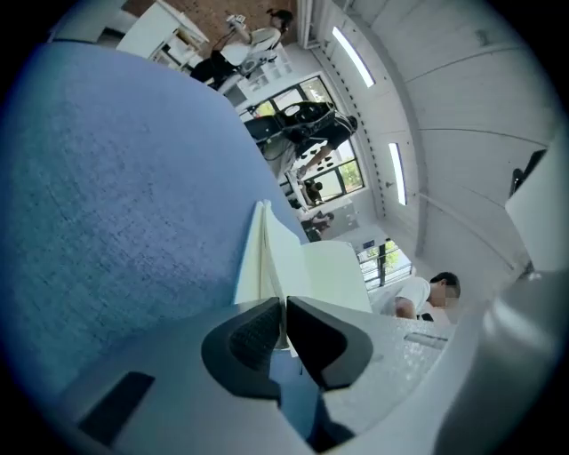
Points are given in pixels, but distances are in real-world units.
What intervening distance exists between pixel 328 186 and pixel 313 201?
1.325m

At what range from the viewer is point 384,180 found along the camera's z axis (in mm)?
3283

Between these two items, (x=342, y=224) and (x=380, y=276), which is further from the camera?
(x=380, y=276)

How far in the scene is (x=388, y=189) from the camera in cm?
324.1

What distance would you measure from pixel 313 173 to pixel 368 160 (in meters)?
1.762

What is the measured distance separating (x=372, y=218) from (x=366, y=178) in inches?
58.83

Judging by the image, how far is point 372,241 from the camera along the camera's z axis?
4.888 meters

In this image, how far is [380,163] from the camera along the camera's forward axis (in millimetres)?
3096

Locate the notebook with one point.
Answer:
(333, 271)

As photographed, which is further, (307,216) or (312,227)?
(307,216)

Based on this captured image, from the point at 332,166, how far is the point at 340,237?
2.561 meters

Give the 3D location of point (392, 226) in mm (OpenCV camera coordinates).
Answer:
(3533, -92, 3685)

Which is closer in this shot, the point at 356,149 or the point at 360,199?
the point at 356,149

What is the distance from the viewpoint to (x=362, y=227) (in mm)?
4655

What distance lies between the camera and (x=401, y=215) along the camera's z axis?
120.28 inches

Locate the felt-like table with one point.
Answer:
(116, 205)

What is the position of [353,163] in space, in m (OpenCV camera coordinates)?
(2.230, -2.130, 3.792)

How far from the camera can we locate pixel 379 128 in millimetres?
2315

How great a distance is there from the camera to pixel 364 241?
491.9 centimetres
